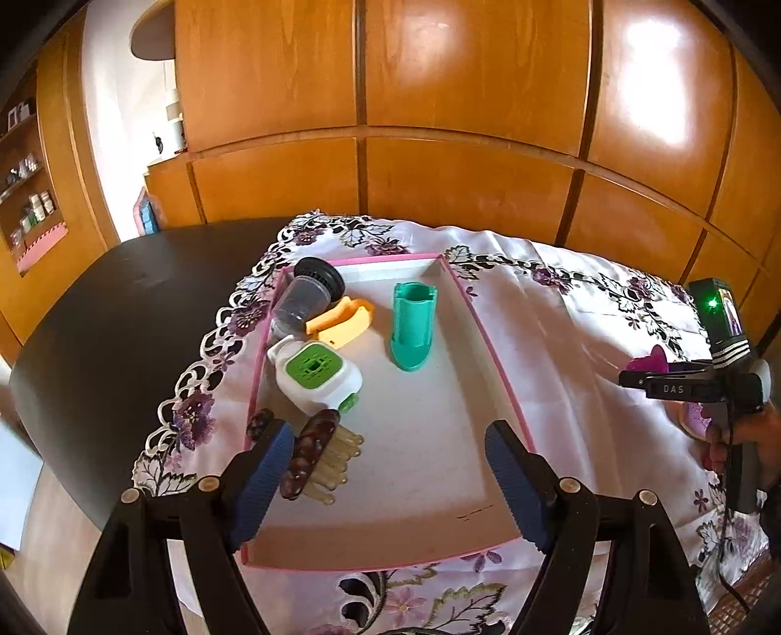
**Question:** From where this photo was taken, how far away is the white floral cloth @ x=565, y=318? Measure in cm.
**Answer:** About 31.5 cm.

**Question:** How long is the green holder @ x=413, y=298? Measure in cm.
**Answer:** Maybe 7.5 cm.

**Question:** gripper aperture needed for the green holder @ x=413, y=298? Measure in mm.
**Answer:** I'd estimate 34 mm.

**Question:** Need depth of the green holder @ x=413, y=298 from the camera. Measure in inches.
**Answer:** Looks like 9.8 in.

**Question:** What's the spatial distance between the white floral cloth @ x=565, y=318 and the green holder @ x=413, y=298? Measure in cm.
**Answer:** About 20.2 cm.

